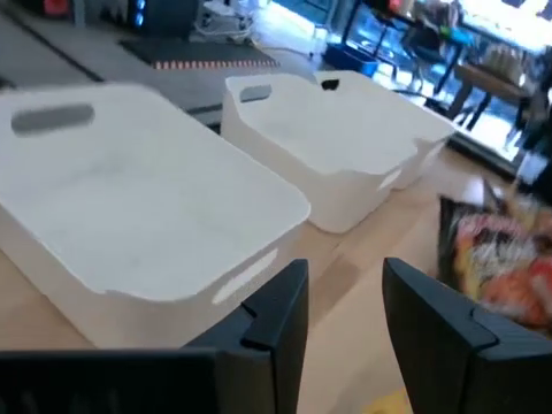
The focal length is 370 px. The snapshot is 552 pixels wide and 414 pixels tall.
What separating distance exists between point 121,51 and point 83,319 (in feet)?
10.16

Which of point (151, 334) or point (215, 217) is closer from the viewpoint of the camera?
point (151, 334)

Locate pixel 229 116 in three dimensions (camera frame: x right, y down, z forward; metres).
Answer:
(-0.048, -0.095, 0.401)

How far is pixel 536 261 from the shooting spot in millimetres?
352

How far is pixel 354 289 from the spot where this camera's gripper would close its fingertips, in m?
0.23

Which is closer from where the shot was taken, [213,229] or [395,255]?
[213,229]

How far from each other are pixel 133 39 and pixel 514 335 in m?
3.52

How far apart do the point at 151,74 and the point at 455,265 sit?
8.942 ft

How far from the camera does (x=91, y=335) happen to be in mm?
217

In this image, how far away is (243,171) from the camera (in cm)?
28.8

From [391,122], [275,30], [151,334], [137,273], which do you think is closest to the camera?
[151,334]

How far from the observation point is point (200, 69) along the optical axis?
2975mm

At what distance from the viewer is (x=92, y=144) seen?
1.048ft

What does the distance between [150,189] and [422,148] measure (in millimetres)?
323

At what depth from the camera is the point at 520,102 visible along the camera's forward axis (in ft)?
1.70

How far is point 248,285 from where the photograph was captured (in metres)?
0.25

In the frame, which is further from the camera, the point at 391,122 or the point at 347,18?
the point at 347,18

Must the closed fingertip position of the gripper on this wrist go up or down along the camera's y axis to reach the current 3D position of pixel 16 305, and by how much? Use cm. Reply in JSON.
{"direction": "down", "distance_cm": 3.8}

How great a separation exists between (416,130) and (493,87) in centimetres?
88.5

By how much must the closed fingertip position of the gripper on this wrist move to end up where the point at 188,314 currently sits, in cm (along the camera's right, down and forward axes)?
(-6.5, 3.5, 8.7)

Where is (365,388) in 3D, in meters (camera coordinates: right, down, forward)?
(0.061, 0.123, 0.246)

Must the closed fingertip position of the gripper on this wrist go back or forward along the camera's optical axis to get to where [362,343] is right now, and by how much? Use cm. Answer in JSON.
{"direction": "forward", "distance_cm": 16.9}

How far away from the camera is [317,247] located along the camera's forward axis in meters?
0.35

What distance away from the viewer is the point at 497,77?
48.72 inches

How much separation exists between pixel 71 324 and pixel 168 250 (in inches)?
3.26

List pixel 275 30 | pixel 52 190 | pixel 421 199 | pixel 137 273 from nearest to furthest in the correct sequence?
pixel 137 273 < pixel 52 190 < pixel 421 199 < pixel 275 30

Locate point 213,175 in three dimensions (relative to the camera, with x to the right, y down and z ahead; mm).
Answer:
(-50, -26, 310)
